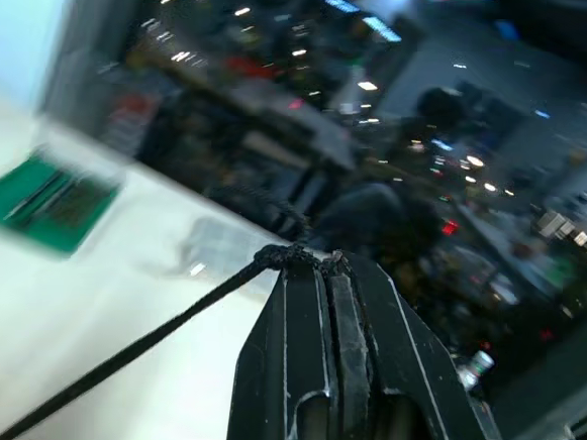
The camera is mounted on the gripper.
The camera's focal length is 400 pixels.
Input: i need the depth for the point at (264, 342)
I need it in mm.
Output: About 68 millimetres.
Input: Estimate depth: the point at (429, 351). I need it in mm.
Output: About 65 millimetres.
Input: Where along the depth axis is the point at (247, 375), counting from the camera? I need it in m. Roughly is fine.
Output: About 0.06 metres.
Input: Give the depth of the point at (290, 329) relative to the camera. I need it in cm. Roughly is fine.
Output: About 7 centimetres.
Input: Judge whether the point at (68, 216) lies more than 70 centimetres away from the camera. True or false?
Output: False.
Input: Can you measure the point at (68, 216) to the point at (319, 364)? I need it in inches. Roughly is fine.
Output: About 18 inches.
